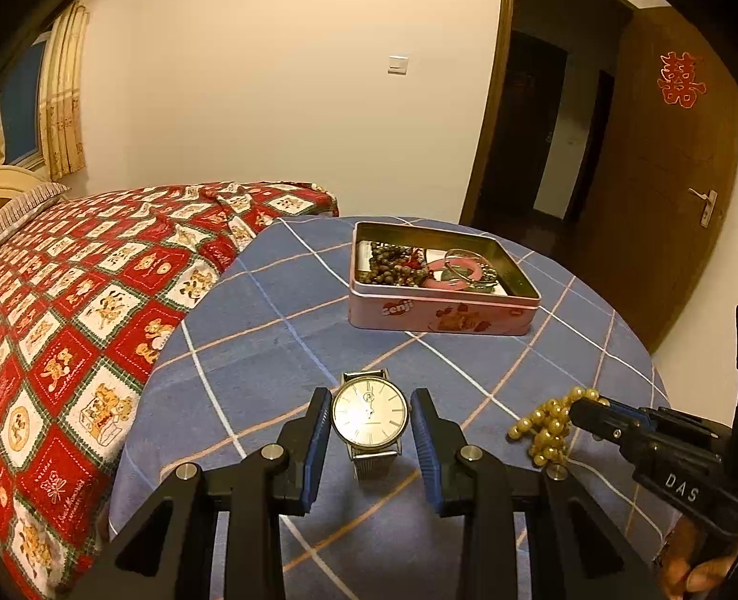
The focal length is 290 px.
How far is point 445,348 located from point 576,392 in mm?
133

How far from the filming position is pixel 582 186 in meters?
2.412

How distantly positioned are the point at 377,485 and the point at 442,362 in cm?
12.4

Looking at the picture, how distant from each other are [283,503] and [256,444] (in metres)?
0.120

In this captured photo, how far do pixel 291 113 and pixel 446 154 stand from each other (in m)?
0.801

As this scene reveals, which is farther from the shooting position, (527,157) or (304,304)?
(527,157)

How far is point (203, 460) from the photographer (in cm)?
14.2

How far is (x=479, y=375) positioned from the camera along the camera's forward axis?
0.779 feet

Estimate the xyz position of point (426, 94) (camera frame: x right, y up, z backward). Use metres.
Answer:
(0.265, 0.966, -1.106)

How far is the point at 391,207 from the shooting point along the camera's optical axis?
4.838ft

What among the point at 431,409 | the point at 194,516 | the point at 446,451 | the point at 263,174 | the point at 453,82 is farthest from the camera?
the point at 263,174

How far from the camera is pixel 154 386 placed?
0.174 m

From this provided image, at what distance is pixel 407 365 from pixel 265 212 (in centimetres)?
38.7

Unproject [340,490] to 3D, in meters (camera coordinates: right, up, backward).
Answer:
(-0.017, -0.113, -0.148)

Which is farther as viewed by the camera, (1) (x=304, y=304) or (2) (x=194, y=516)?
(1) (x=304, y=304)

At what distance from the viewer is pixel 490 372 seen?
24.2 centimetres

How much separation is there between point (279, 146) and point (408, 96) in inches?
27.56

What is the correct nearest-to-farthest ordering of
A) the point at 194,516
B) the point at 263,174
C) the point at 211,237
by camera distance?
the point at 194,516 → the point at 211,237 → the point at 263,174

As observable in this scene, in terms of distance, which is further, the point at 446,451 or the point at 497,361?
the point at 497,361

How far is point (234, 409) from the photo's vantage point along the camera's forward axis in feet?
0.587

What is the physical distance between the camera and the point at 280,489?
6.2cm

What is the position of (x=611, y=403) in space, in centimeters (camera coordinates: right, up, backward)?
(14.9, -6.0, -12.4)

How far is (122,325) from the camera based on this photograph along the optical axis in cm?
22.9
